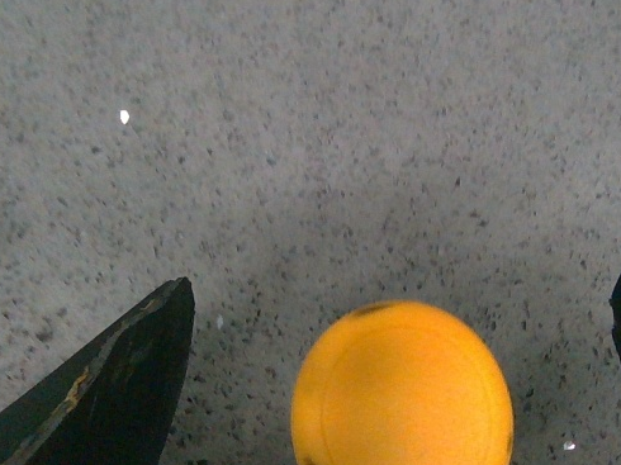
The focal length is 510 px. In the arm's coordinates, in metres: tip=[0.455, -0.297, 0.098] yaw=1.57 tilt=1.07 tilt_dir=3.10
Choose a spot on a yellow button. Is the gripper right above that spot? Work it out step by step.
Yellow button: pixel (402, 392)
Spot straight below the gripper: (354, 359)
Offset right in the image ≈ -0.001 m
Offset up in the image ≈ -0.021 m
Image right, in the arm's axes = (cos(yaw), sin(yaw)) = (cos(1.57), sin(1.57)) = (0.001, 1.000)
Image up, in the arm's axes = (-sin(yaw), cos(yaw)) = (-1.000, 0.001)
Move = offset right × image right + offset up × image up = -0.001 × (0.001, 1.000) + (-0.021) × (-1.000, 0.001) = (0.021, -0.001) m
Goal = tip + move = (0.455, -0.297) + (0.021, -0.001) = (0.476, -0.298) m
Distance to move = √(0.021² + (-0.001)²) = 0.021 m
Lined up (within 0.02 m)? 0.021 ≥ 0.02, so no
